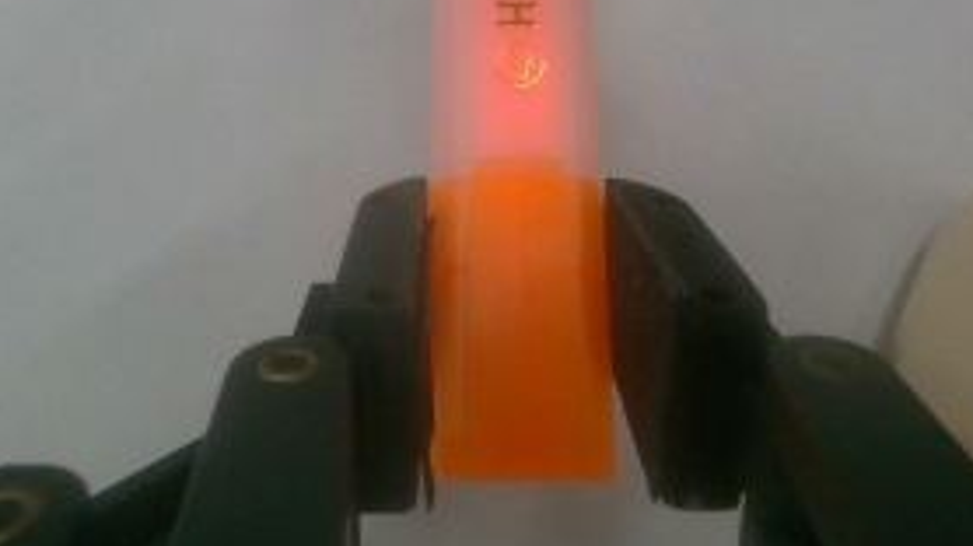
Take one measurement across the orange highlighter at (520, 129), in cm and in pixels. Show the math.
True size ≈ 1.9 cm
Opposite edges: (435, 129), (593, 129)
Size in pixels = 593 - 435 = 158 px
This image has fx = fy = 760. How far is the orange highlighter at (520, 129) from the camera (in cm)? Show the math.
Depth = focal length · true size / size in pixels = 760 · 1.9 / 158 = 9.1 cm
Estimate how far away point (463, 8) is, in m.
0.095
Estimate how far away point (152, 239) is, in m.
0.142
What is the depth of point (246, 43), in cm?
15.9
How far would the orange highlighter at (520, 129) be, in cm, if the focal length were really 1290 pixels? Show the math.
Depth = focal length · true size / size in pixels = 1290 · 1.9 / 158 = 15.5 cm
